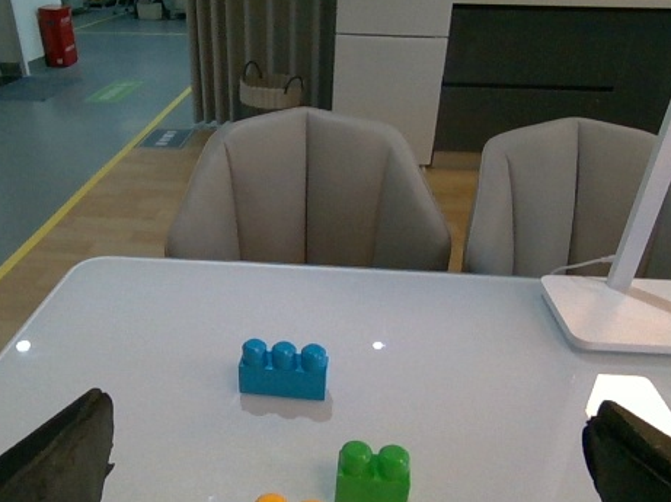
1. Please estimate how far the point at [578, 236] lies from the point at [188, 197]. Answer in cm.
67.6 cm
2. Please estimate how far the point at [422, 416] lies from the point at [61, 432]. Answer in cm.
58.0 cm
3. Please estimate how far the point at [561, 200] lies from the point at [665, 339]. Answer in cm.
34.3 cm
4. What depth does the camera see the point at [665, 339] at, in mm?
748 mm
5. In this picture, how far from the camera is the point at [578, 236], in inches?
40.8 in
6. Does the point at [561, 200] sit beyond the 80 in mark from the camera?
nope
